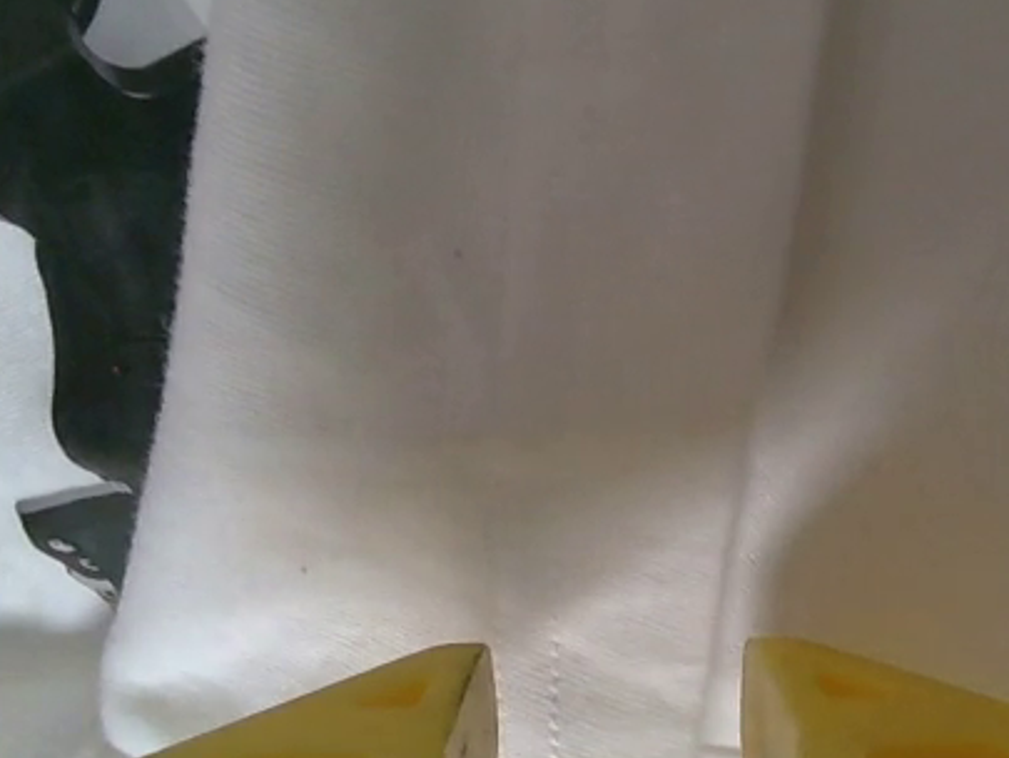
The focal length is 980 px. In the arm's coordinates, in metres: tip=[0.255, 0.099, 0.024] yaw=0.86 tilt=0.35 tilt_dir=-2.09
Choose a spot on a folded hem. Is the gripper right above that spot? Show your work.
Folded hem: at (586, 711)
Where the gripper would land: (653, 602)
Gap right in the image ≈ -0.007 m
Gap up in the image ≈ -0.015 m
Image right, in the arm's axes = (cos(yaw), sin(yaw)) = (cos(0.86), sin(0.86)) = (0.652, 0.758)
Image up, in the arm's axes = (-sin(yaw), cos(yaw)) = (-0.758, 0.652)
Move = gap right × image right + gap up × image up = -0.007 × (0.652, 0.758) + (-0.015) × (-0.758, 0.652) = (0.007, -0.015) m
Goal = tip + move = (0.255, 0.099) + (0.007, -0.015) = (0.262, 0.084) m
Length of the move = √(0.007² + (-0.015)²) = 0.017 m
Lined up (within 0.02 m)? 0.017 < 0.02, so yes
